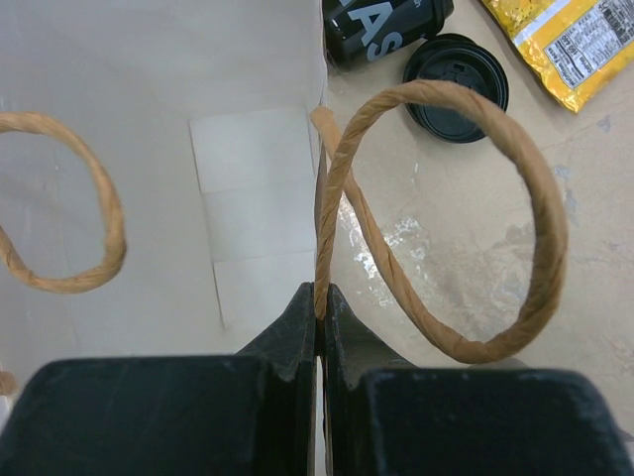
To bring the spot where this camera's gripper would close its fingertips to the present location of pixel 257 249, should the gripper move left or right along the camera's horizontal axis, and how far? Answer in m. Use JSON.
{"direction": "left", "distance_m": 0.066}

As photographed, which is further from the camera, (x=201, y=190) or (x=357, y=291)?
(x=357, y=291)

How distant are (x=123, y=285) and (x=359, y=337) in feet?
1.150

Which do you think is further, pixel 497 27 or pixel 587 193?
pixel 587 193

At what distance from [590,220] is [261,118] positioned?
371mm

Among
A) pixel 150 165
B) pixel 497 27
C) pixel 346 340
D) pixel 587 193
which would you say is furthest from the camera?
pixel 587 193

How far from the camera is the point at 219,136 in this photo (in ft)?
1.224

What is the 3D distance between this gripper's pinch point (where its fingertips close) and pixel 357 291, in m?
0.259

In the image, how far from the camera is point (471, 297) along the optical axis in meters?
0.419

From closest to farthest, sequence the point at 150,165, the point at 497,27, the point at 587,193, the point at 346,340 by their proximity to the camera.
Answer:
1. the point at 346,340
2. the point at 150,165
3. the point at 497,27
4. the point at 587,193

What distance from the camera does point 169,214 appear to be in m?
0.375

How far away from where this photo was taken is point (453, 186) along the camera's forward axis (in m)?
0.403

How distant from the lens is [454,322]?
16.53 inches

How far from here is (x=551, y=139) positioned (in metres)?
0.409

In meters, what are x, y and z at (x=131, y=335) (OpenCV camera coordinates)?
(-0.191, 0.090, 0.383)

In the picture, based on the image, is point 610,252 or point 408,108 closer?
point 408,108

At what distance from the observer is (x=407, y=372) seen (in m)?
0.034

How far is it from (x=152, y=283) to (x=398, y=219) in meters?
0.254

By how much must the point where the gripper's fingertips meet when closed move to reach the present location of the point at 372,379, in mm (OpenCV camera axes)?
(6, -6, -115)

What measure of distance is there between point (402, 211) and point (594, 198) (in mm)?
218

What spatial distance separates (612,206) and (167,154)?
0.473 metres

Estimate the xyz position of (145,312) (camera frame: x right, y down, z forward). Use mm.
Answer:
(-177, 68, 382)

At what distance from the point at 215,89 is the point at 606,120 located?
16.07 inches

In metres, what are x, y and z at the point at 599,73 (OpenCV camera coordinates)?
(0.269, -0.167, 0.377)

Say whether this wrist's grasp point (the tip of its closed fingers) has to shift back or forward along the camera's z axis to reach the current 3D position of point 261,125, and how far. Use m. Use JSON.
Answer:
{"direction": "forward", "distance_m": 0.226}

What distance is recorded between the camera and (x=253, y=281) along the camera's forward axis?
0.391m

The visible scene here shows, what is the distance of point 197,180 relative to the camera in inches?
14.84
